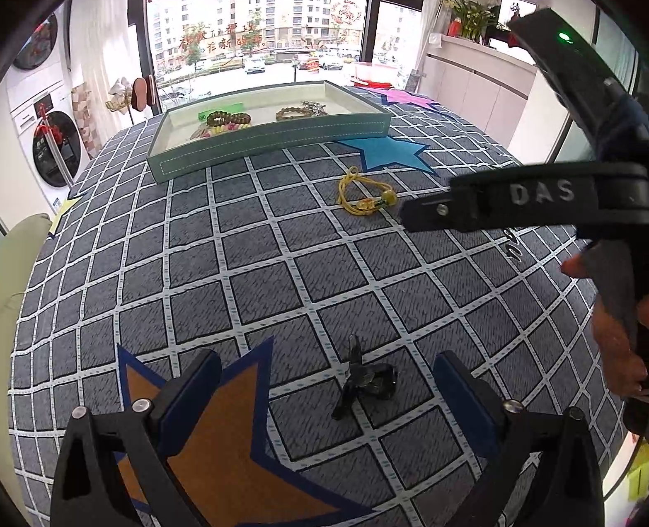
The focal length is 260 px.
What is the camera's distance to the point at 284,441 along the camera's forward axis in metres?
0.098

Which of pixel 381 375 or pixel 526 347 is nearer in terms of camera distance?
pixel 381 375

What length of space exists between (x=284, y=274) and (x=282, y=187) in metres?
0.093

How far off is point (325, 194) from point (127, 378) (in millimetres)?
201

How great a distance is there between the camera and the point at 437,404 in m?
0.110

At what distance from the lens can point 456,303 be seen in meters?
0.150

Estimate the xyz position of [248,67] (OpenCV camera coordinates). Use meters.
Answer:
(-0.589, -1.546, 1.502)

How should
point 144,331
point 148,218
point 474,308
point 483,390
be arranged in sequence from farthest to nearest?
point 148,218 > point 474,308 > point 144,331 > point 483,390

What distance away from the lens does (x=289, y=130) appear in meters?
0.245

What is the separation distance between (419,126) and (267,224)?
12.17 inches

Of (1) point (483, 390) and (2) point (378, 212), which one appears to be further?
(2) point (378, 212)

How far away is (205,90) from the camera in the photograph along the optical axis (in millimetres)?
1525

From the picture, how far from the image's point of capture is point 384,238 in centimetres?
18.0

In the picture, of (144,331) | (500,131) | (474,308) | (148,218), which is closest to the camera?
(144,331)

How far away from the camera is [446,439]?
9.8 cm

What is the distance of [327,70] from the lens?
1.679 m

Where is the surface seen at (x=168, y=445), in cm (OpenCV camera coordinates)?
(-4.9, 5.5, 5.3)

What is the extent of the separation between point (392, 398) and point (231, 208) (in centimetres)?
17.9

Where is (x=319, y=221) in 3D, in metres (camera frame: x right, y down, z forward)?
(-0.004, -0.032, 0.189)

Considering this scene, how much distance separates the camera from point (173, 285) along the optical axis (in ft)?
0.483

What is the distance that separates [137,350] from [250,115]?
1.143ft

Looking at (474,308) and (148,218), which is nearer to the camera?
(474,308)

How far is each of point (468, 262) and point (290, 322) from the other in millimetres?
137
